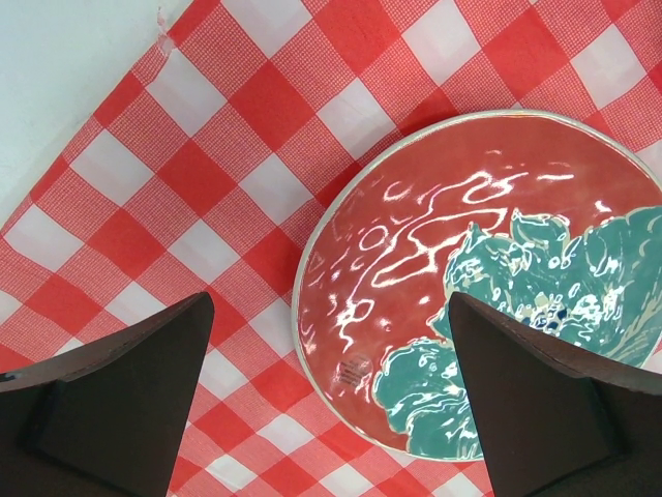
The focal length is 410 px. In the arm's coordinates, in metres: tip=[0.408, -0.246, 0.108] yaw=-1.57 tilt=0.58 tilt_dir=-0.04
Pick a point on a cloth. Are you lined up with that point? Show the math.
Cloth: pixel (197, 183)
Where the gripper would land: (327, 249)
Offset right in the picture ≈ -0.069 m
Offset up in the picture ≈ 0.034 m
Picture right, in the arm's axes = (cos(yaw), sin(yaw)) = (cos(-1.57), sin(-1.57)) = (0.001, -1.000)
Picture up, in the arm's axes = (-sin(yaw), cos(yaw)) = (1.000, 0.001)
Move = offset right × picture right + offset up × picture up = -0.069 × (0.001, -1.000) + 0.034 × (1.000, 0.001) = (0.034, 0.069) m
Target = tip + move = (0.408, -0.246) + (0.034, 0.069) = (0.442, -0.177) m
Length of the move = √(0.034² + 0.069²) = 0.077 m
Lined up (within 0.02 m)? 0.077 ≥ 0.02, so no
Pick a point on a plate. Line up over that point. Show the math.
Plate: pixel (518, 209)
Where the gripper would land: (327, 249)
Offset right in the picture ≈ 0.106 m
Offset up in the picture ≈ 0.018 m
Picture right, in the arm's axes = (cos(yaw), sin(yaw)) = (cos(-1.57), sin(-1.57)) = (0.001, -1.000)
Picture up, in the arm's axes = (-sin(yaw), cos(yaw)) = (1.000, 0.001)
Move = offset right × picture right + offset up × picture up = 0.106 × (0.001, -1.000) + 0.018 × (1.000, 0.001) = (0.018, -0.106) m
Target = tip + move = (0.408, -0.246) + (0.018, -0.106) = (0.426, -0.352) m
Length of the move = √(0.018² + (-0.106)²) = 0.108 m
Already lined up (within 0.02 m)? 0.108 ≥ 0.02, so no
